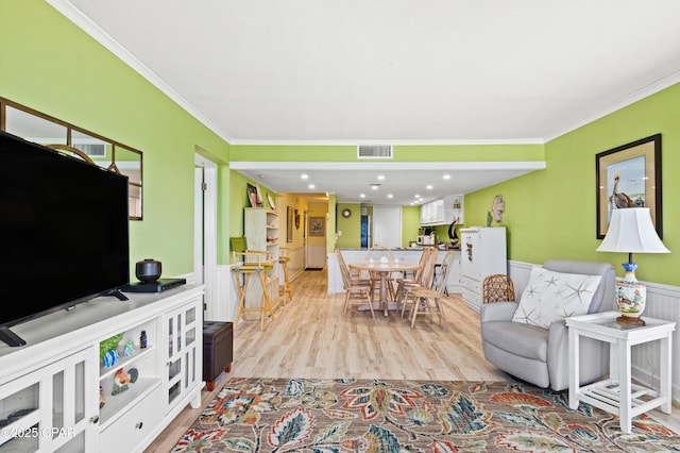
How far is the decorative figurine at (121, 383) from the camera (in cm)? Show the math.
Edges: (122, 368), (119, 393)
Actual size ~ 13.1 cm
Size in pixels = sqrt((122 - 119)**2 + (393 - 368)**2) = 25 px
Focal length ~ 330 px
Depth = focal length * actual size / size in pixels = 330 * 13.1 / 25 = 172.9 cm
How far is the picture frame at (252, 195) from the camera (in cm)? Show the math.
Edges: (250, 184), (253, 207)
Actual size ~ 36.7 cm
Size in pixels = sqrt((253 - 250)**2 + (207 - 184)**2) = 23 px
Depth = focal length * actual size / size in pixels = 330 * 36.7 / 23 = 526.6 cm
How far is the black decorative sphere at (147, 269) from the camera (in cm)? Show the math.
Edges: (135, 270), (162, 270)
Actual size ~ 16.8 cm
Size in pixels = 162 - 135 = 27 px
Depth = focal length * actual size / size in pixels = 330 * 16.8 / 27 = 205.3 cm
